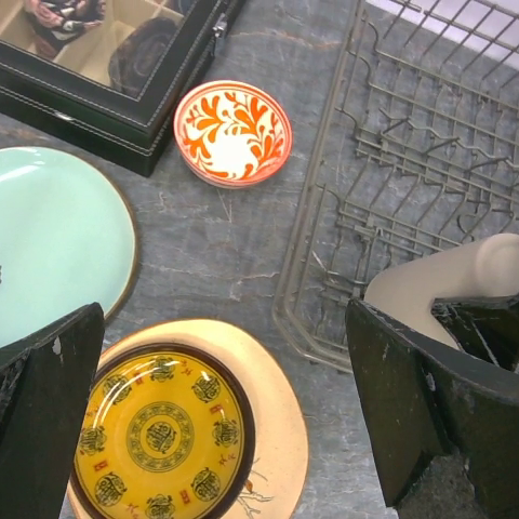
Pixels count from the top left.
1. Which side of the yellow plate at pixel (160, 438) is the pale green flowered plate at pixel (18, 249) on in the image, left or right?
left
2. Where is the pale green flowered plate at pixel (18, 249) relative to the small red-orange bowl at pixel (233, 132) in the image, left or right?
left
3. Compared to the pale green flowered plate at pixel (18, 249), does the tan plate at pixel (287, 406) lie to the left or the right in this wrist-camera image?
right
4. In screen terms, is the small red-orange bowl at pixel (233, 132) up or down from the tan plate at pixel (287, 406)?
up
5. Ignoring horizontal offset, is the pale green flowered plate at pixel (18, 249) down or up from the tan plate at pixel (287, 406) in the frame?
up
